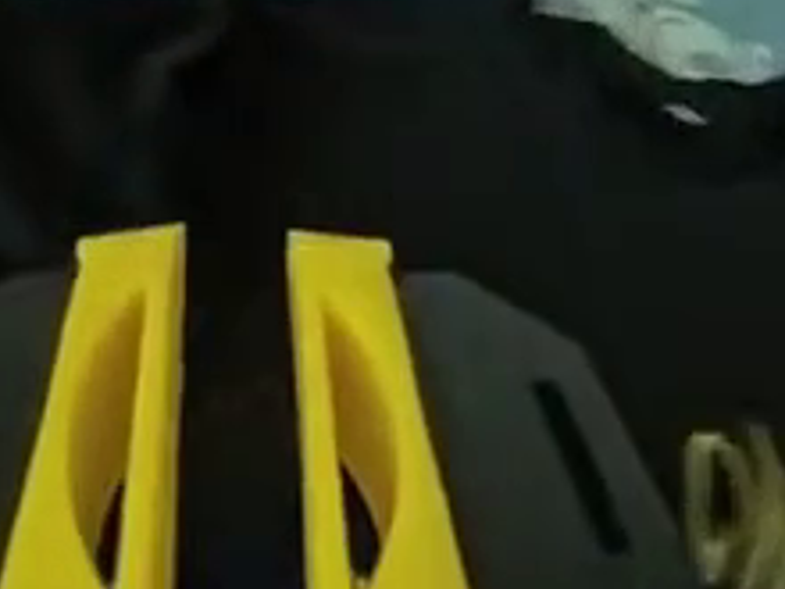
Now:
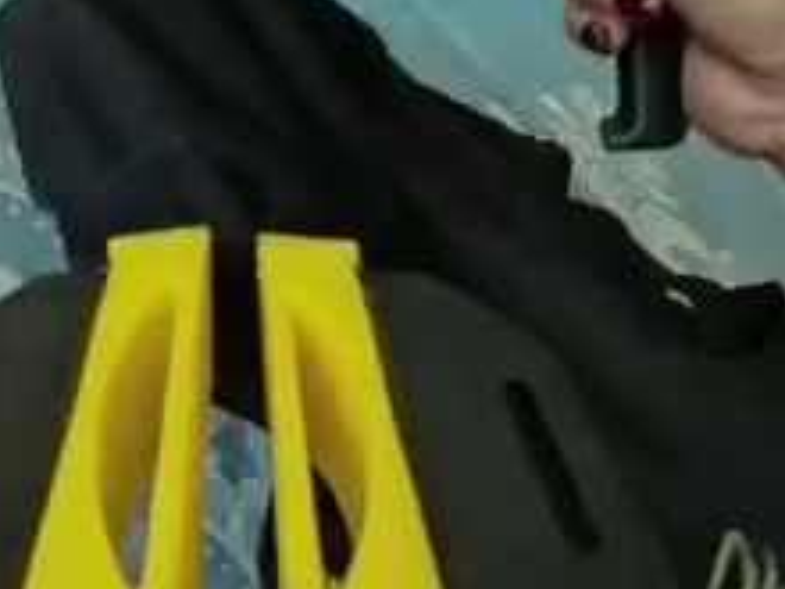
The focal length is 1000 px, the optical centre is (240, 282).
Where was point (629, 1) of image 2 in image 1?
moved
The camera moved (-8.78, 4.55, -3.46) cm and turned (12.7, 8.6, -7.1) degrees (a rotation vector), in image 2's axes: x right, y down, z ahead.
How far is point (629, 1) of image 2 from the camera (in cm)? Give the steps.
In image 1: it moved, so can't triangulate
Estimated depth ≈ 25.4 cm
